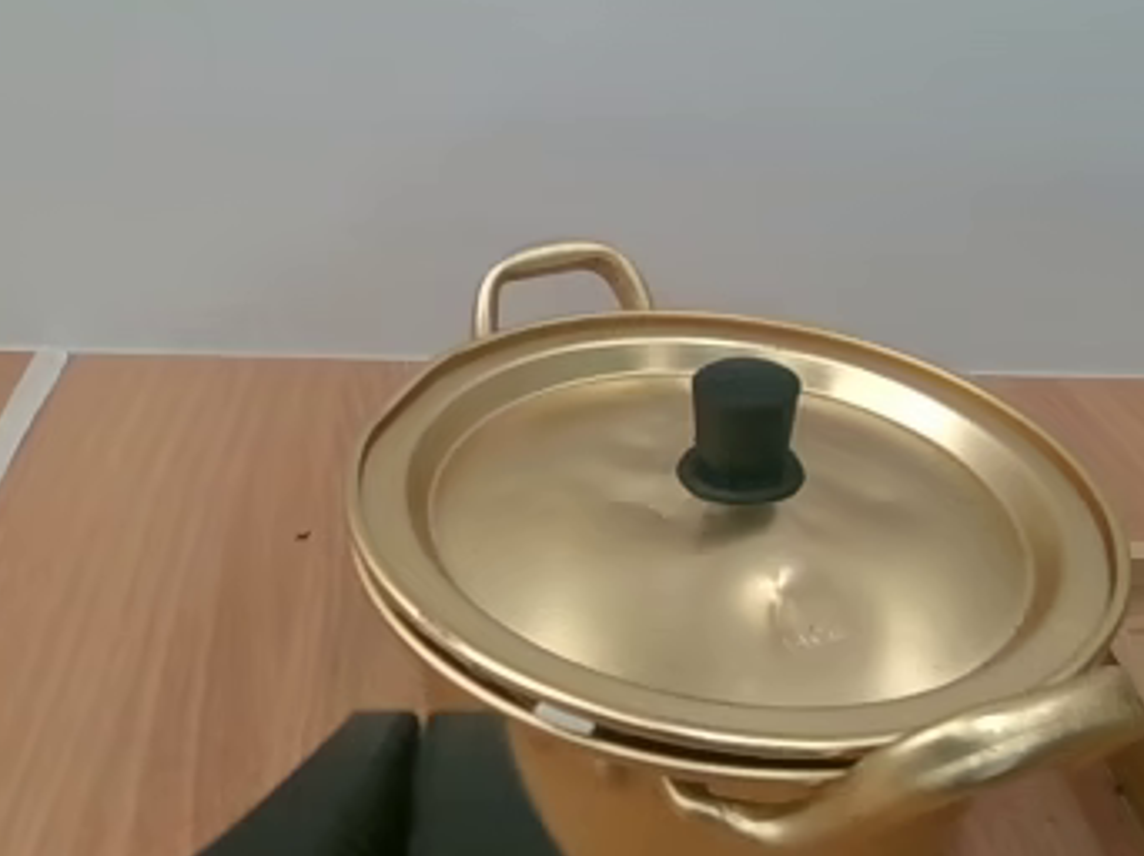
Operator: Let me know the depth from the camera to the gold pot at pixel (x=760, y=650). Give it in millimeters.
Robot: About 247 mm from the camera.
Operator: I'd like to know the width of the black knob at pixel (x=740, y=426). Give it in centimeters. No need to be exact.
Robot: Best guess: 2 cm.
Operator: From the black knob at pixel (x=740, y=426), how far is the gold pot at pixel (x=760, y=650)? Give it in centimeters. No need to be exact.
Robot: Looks like 5 cm.
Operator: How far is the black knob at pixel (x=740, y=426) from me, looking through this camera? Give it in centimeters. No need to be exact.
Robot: Maybe 27 cm.
